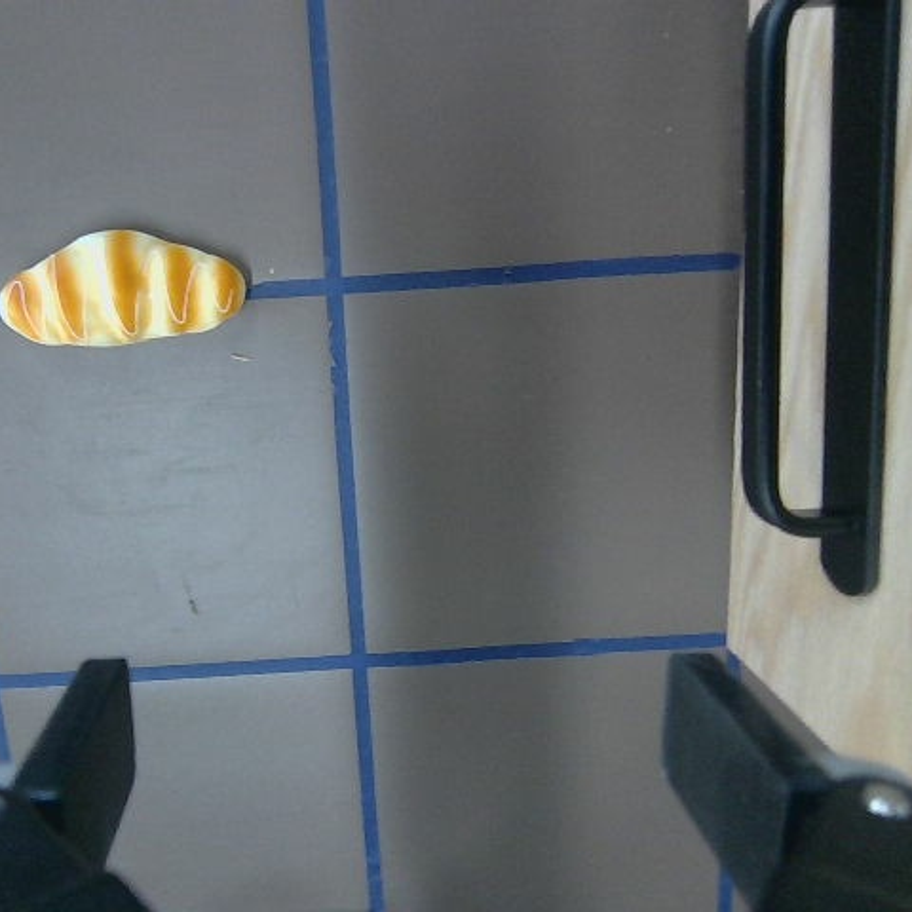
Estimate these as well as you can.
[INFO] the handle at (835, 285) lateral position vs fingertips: Right by 15 centimetres
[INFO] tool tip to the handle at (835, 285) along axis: 15 centimetres
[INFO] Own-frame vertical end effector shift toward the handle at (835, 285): Up
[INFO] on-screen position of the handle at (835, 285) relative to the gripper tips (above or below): Above
